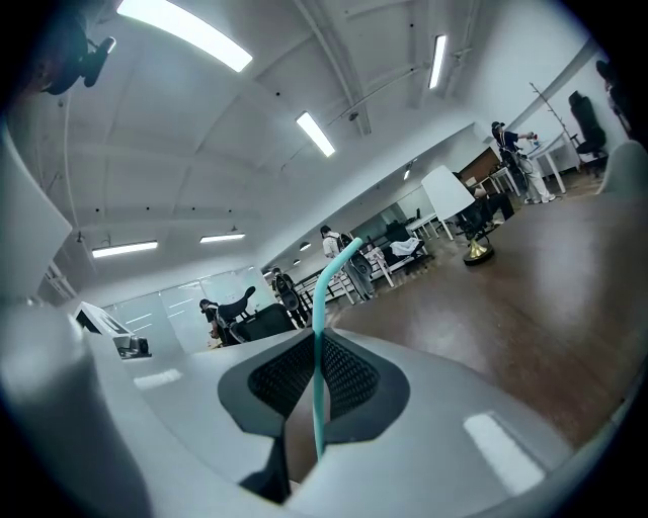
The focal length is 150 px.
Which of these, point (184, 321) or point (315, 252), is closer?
point (184, 321)

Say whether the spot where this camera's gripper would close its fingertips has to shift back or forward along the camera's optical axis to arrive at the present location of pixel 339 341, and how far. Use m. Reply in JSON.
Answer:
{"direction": "back", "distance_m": 0.021}

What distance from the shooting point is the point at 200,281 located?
340.4 cm

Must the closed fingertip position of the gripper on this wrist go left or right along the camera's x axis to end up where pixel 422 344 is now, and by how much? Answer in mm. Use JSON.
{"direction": "right", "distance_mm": 245}

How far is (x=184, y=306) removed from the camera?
278.7 cm

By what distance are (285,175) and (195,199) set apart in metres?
2.228

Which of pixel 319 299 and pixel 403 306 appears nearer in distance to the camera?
pixel 319 299

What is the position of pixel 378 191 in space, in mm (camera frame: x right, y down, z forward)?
(1986, -2269, 5054)

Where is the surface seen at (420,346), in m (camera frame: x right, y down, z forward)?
(0.231, 0.215, 0.293)

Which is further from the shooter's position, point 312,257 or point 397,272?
point 312,257

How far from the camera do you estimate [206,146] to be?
187.0 centimetres

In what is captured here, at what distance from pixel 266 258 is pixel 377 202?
439.6 cm

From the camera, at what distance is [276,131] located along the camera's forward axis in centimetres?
234.9

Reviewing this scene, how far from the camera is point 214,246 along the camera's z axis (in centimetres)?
416.9

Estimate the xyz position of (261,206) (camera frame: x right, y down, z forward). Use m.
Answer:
(-1.863, -1.489, 4.415)

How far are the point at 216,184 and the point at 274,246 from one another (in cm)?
262.2

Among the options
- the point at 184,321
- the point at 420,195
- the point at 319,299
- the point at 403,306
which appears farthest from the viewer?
the point at 420,195

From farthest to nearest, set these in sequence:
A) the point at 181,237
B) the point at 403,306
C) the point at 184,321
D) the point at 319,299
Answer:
the point at 181,237 → the point at 184,321 → the point at 403,306 → the point at 319,299

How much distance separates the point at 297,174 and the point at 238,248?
3.147 metres

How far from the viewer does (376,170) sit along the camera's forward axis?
3.387 meters

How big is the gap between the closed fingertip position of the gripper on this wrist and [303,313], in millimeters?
3599

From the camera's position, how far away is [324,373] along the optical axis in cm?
9.5

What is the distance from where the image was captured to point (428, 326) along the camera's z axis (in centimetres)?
33.8

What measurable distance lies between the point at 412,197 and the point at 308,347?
5.877 m

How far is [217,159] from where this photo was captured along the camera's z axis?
2.233 metres

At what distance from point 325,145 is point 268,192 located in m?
2.308

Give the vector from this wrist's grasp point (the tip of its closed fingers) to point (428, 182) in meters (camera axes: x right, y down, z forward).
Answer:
(0.413, -0.331, 0.377)
